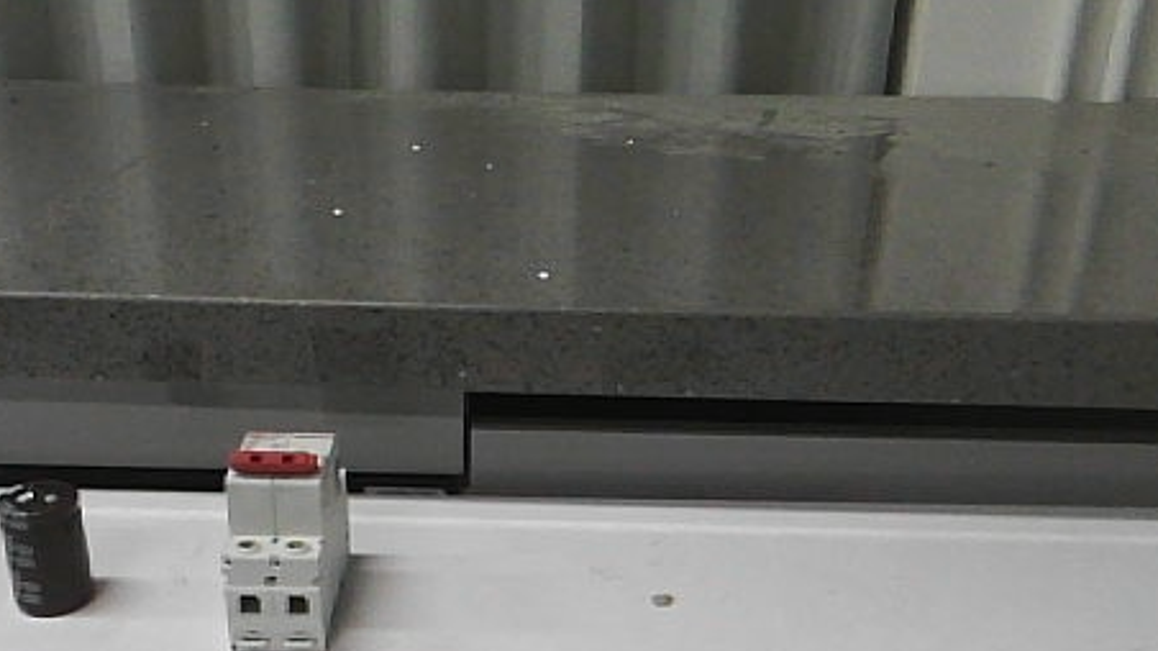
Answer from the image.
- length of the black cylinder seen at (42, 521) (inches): 2
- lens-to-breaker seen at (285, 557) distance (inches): 18
